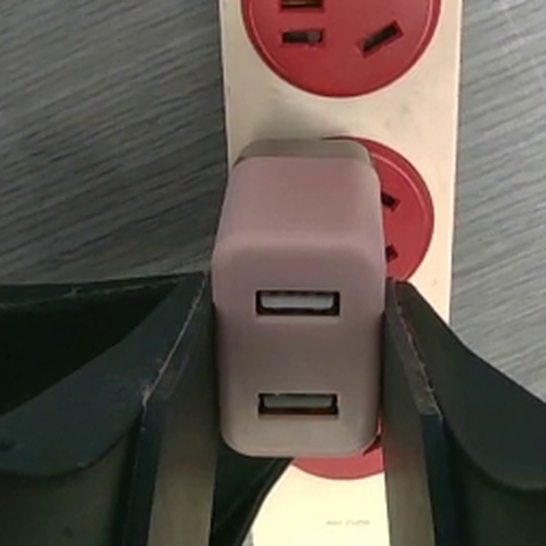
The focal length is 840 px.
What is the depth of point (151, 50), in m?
0.200
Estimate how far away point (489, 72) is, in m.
0.201
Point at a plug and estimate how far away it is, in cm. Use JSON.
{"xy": [302, 237], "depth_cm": 12.1}
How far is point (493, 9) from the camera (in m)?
0.198
